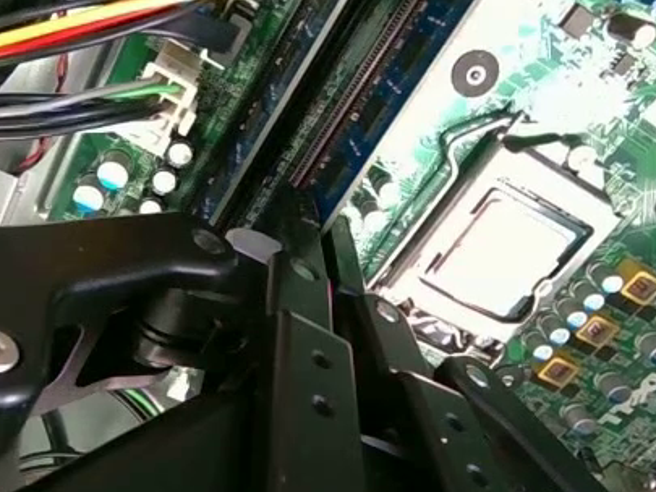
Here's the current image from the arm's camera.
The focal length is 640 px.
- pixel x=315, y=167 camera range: 17 cm
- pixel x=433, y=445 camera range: 9 cm
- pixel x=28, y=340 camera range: 7 cm
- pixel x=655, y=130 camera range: 18 cm
